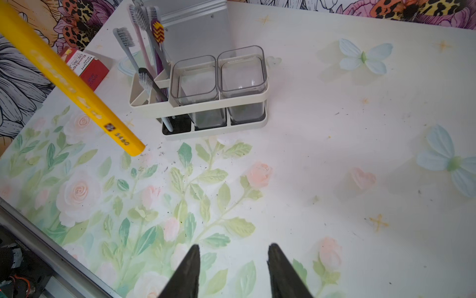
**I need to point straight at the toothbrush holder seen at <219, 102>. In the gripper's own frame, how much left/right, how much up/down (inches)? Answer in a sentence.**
Move the gripper 1.0 in to the left and 1.6 in up.

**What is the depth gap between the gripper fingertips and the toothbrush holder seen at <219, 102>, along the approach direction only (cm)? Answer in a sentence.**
Projected onto the approach axis, the distance from the fingertips to the toothbrush holder seen at <219, 102> comes to 21.0 cm.

